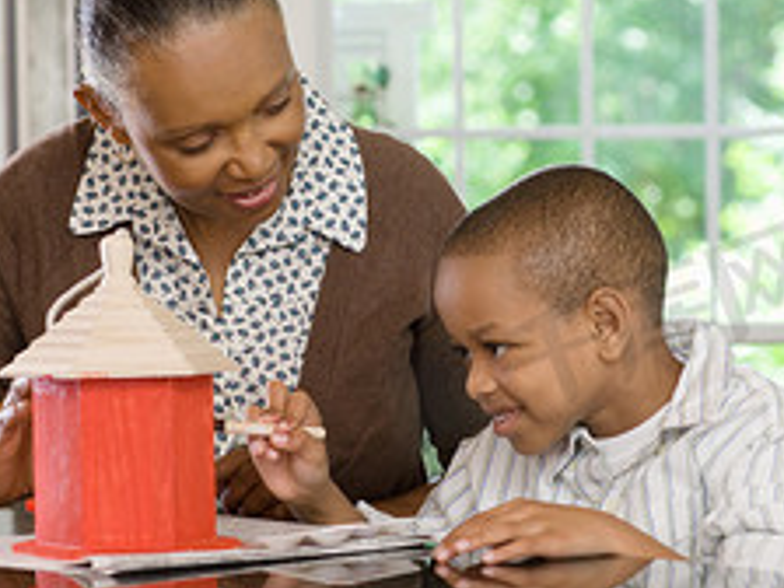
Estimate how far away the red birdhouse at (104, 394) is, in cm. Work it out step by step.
Edges: (119, 230), (119, 555)
Actual span ≈ 22.0 cm
Apparent span = 555 - 230 = 325 px
Focal length ≈ 2090 px
Depth = focal length · actual span / apparent span = 2090 · 22.0 / 325 = 141.5 cm
